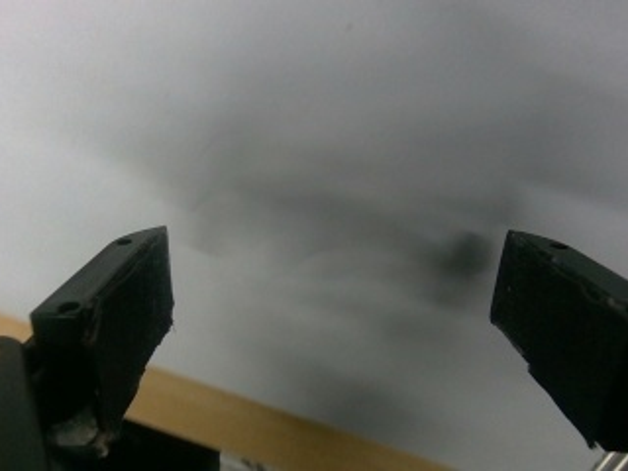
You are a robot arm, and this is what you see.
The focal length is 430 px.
the depth at pixel (411, 101)? Reply in plain English. Answer: It's 4.3 inches away.
How distant is pixel (564, 326) from pixel (120, 52)? Reply in plain English. Answer: It's about 4.7 inches.
In this picture, how far from the camera is pixel (477, 242)? Reply in plain English. Answer: It's about 4.7 inches away.
Need to know the nearer one: pixel (403, 179) or pixel (411, 391). Reply in plain English. Answer: Pixel (403, 179), it seems.
How far away does pixel (377, 334) sit from the point where this was shot? Reply in plain English. Answer: It's roughly 5.1 inches from the lens.
Need the camera-distance difference: pixel (120, 52) minus pixel (564, 326). Reply in plain English. Answer: 1.3 inches behind.
